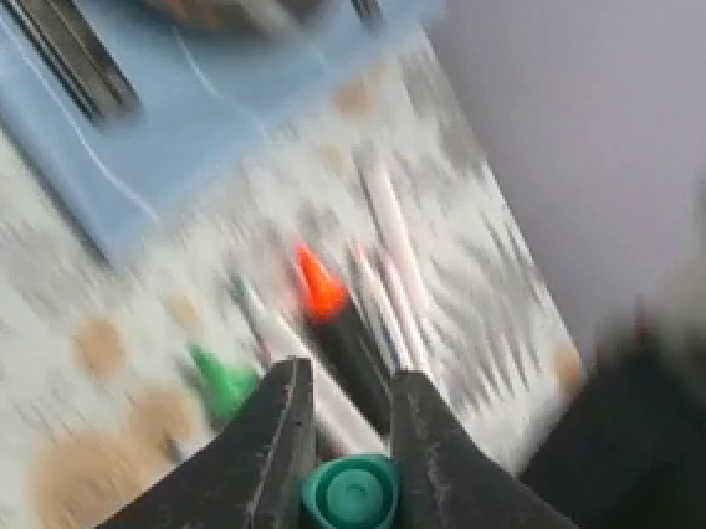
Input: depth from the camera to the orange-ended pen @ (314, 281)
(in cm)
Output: The orange-ended pen @ (314, 281) sits about 44.5cm away.
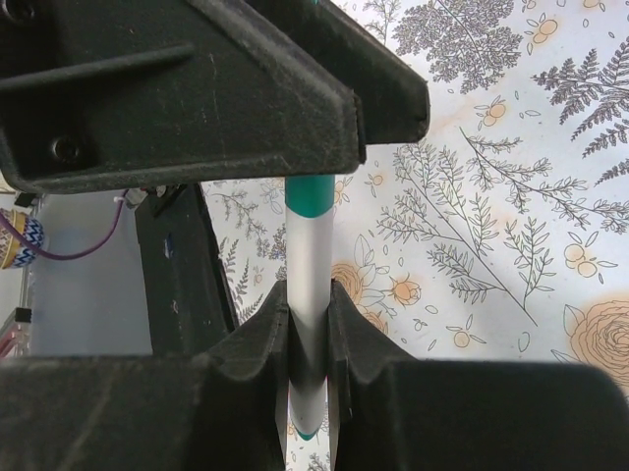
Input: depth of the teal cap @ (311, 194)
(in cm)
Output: The teal cap @ (311, 194) sits about 9.2cm away.
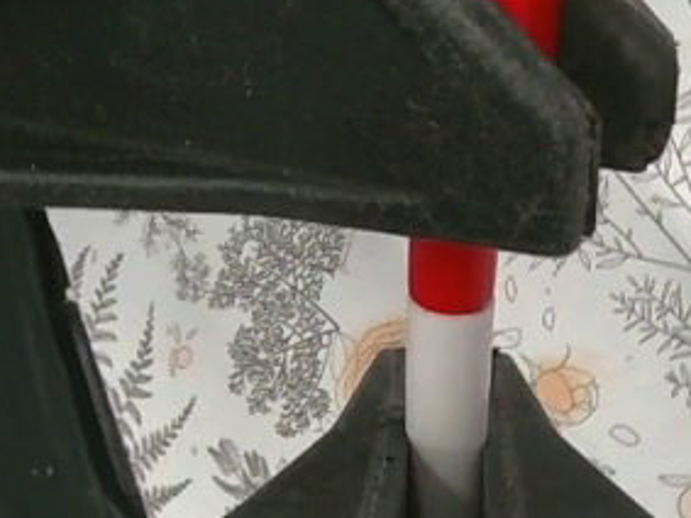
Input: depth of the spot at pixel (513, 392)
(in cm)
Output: The spot at pixel (513, 392) sits about 12.1cm away.
